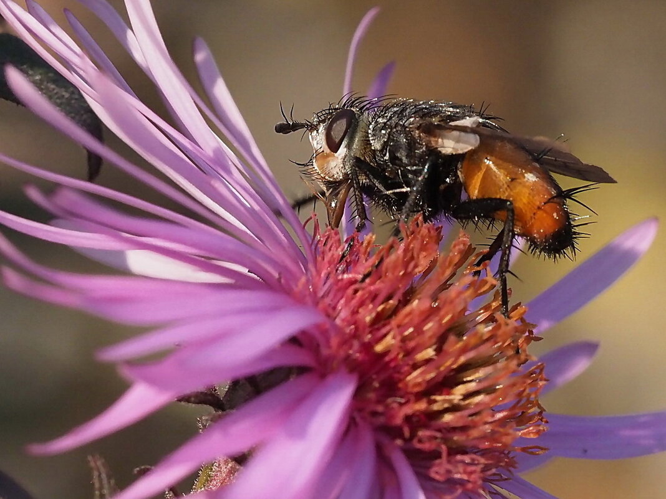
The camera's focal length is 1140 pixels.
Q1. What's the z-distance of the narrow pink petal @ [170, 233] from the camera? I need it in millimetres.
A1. Estimated at 34 millimetres.

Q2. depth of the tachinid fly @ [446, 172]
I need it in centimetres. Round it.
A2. Looks like 4 centimetres.

